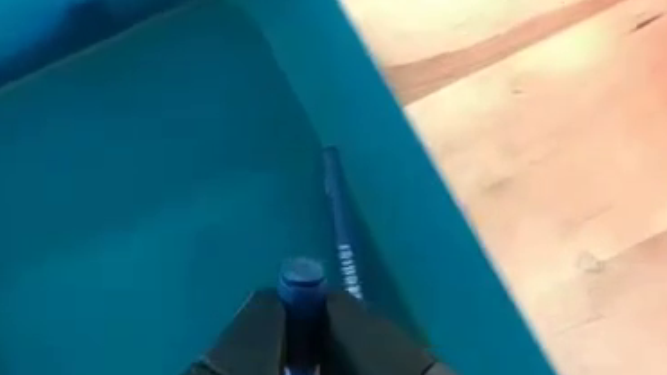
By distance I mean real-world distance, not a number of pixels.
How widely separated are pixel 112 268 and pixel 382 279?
10.3 cm

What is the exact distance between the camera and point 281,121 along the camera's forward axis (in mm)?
238

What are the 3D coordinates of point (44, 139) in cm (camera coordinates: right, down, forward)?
(-11.8, -2.0, 22.4)

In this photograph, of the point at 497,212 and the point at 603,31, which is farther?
the point at 603,31

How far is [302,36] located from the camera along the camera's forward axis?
220mm

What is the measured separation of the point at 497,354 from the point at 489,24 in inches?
5.68

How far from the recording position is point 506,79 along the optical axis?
253 mm

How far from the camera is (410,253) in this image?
0.694ft

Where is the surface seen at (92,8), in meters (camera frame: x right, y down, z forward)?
(-0.095, -0.071, 0.221)

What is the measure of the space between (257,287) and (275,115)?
0.231 ft

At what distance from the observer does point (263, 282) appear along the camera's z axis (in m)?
0.22

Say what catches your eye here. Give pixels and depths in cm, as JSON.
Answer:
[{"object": "dark blue bin", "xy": [33, 196], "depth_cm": 21.7}, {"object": "slim blue pen", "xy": [301, 293], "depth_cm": 9.8}]

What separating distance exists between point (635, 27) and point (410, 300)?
0.15m

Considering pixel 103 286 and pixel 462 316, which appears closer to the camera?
pixel 462 316

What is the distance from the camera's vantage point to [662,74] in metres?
0.26

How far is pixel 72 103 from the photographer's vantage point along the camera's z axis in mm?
230

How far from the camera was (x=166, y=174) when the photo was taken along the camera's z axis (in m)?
0.23

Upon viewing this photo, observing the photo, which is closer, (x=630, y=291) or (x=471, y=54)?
(x=630, y=291)
